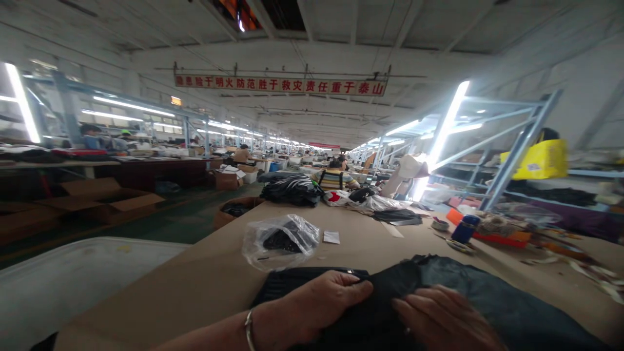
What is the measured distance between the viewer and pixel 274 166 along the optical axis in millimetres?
7431

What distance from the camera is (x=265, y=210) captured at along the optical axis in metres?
0.938

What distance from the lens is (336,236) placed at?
0.740m

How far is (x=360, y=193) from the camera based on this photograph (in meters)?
1.172

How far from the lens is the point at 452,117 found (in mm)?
1138

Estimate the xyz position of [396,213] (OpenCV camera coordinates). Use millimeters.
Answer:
(614, 351, 1127)

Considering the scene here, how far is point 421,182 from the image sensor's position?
4.122 feet

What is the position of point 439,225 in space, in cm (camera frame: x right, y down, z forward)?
(78.4, 39.8, 95.3)

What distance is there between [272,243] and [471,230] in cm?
105.6

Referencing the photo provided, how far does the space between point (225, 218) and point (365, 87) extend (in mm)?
7300

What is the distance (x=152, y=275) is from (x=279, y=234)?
42.6 cm

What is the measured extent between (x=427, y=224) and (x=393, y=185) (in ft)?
1.523

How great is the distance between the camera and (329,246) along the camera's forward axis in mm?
653

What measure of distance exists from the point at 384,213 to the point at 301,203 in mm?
597

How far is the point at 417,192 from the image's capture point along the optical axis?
1321mm

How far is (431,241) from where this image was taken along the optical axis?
0.791m

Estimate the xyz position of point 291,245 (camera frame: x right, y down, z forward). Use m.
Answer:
(-0.090, 0.366, 0.617)
